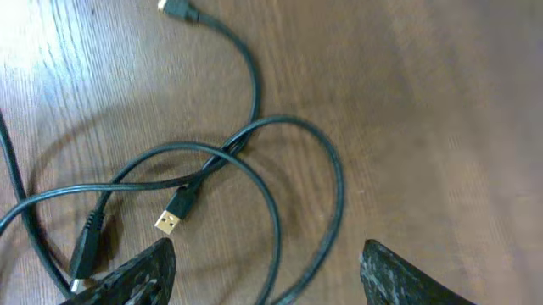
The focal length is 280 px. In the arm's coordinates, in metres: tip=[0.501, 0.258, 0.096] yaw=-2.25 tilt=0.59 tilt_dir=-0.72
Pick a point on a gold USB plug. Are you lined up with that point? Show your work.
Gold USB plug: at (170, 221)
Going straight down, the gripper lands at: (265, 223)
Offset right in the image: about -0.065 m
Offset up in the image: about 0.002 m
Image right, in the arm's axes = (cos(yaw), sin(yaw)) = (cos(-2.25), sin(-2.25)) = (-0.628, -0.778)
Image up, in the arm's axes = (-sin(yaw), cos(yaw)) = (0.778, -0.628)
Move = offset right * image right + offset up * image up = -0.065 * (-0.628, -0.778) + 0.002 * (0.778, -0.628) = (0.042, 0.049) m
New position = tip + move = (0.501, 0.258) + (0.042, 0.049) = (0.543, 0.307) m
Length of the move = sqrt(0.042^2 + 0.049^2) = 0.065 m
Lined up (within 0.02 m)? 0.065 >= 0.02, so no
